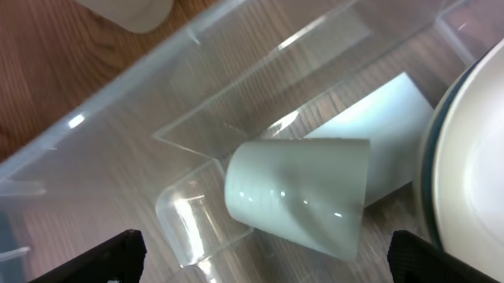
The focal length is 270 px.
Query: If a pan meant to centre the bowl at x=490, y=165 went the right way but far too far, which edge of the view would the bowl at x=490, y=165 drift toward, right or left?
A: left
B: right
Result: A
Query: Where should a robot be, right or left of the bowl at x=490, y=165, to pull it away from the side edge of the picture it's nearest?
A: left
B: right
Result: A
